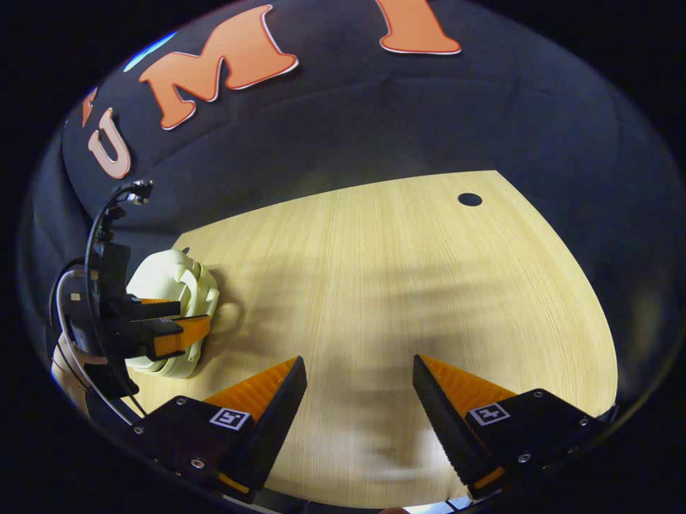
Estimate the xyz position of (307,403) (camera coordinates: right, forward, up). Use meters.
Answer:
(-0.048, 0.237, -0.213)

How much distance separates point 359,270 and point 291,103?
0.39 metres

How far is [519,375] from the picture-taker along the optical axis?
0.18 m

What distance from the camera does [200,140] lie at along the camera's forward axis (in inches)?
15.63

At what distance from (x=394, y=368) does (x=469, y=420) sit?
0.20 metres

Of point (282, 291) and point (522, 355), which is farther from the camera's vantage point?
point (282, 291)

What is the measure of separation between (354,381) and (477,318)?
18.4 cm

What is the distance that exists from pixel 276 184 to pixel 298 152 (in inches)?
4.86

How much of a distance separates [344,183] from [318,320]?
386 mm

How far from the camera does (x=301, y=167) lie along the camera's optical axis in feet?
1.65

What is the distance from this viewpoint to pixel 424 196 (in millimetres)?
469

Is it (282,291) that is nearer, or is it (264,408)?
(264,408)

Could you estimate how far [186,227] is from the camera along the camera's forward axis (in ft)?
2.22

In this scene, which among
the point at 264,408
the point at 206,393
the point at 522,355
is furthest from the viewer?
the point at 206,393

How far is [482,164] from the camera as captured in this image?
453 mm

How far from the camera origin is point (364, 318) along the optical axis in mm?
310

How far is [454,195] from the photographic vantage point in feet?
1.45

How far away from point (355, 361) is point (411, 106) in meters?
0.52

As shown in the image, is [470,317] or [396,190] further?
[396,190]

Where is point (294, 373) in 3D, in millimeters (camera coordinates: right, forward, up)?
(-31, 123, -81)

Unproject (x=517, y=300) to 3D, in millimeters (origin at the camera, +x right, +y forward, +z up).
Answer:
(242, 247, -68)

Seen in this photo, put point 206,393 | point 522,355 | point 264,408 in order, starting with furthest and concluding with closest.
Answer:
point 206,393 > point 522,355 > point 264,408

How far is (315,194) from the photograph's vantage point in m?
0.60
